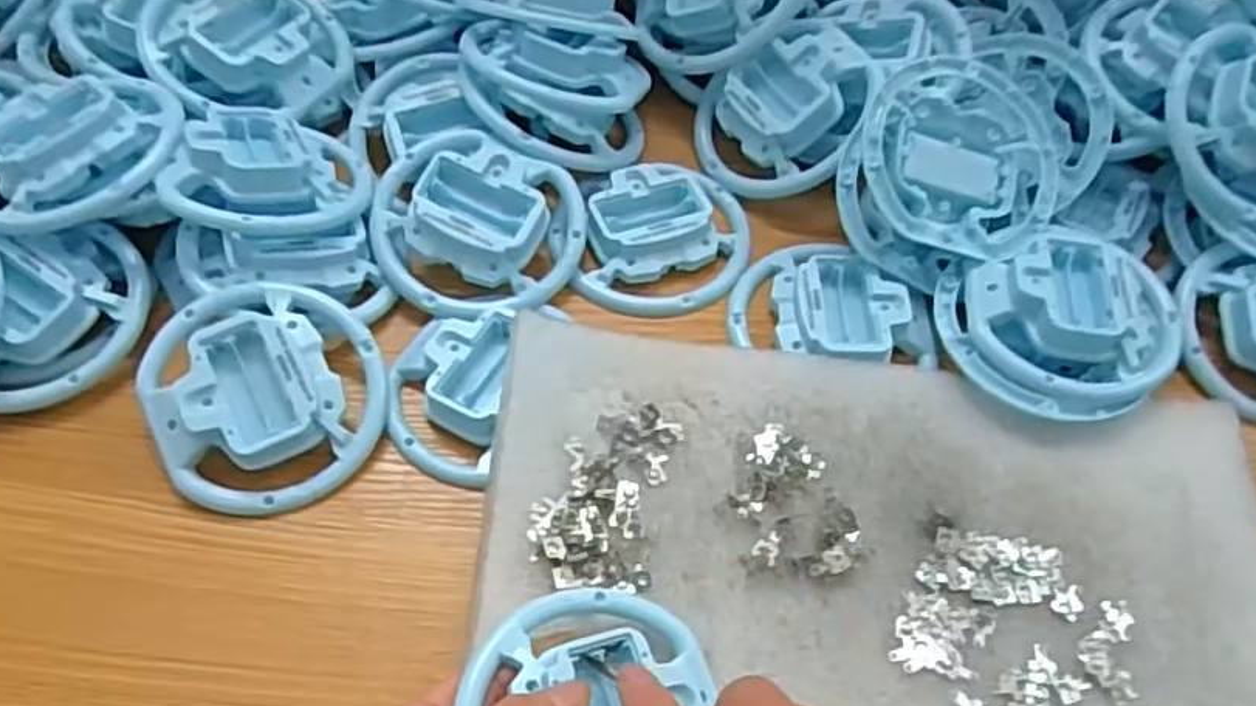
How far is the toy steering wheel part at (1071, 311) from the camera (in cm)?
43.2
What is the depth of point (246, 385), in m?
0.384
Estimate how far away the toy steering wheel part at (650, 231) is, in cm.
47.4
